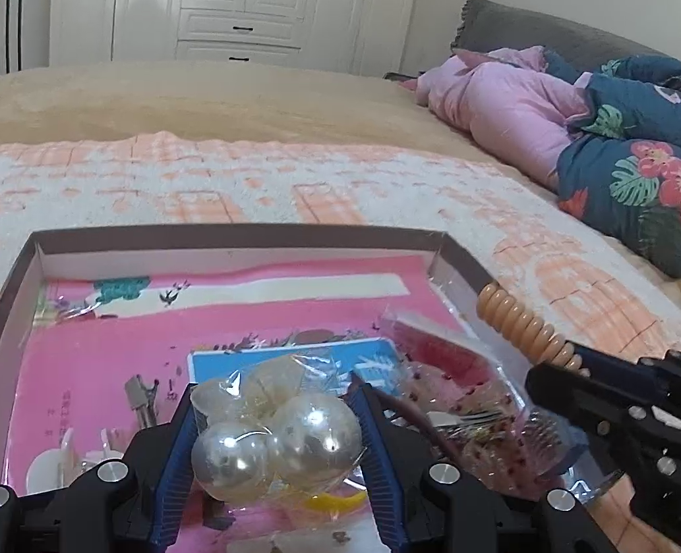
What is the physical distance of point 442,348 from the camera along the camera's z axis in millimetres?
231

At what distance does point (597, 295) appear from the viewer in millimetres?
388

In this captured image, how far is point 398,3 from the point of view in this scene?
2.400 metres

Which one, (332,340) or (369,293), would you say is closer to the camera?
(332,340)

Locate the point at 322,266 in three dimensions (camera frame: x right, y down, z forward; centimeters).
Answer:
(-1.3, -0.7, 29.0)

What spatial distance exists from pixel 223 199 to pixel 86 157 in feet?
0.618

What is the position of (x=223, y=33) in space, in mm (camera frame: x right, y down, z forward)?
(-654, -1517, 2108)

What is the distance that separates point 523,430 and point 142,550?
19.0cm

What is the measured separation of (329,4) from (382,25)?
1.388 feet

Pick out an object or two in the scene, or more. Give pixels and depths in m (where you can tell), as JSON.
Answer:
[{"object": "bed", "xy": [211, 97]}, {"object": "shallow open box", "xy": [40, 248], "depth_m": 0.202}]

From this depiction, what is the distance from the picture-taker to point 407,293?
302 millimetres

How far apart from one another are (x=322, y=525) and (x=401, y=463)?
0.076 m

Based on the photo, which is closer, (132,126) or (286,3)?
(132,126)

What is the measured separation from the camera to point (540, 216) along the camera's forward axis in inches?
21.88

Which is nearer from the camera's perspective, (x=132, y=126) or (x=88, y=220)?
(x=88, y=220)

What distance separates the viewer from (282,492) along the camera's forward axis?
0.090 meters

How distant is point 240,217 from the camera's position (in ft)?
1.105

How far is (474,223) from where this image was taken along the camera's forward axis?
1.437 feet
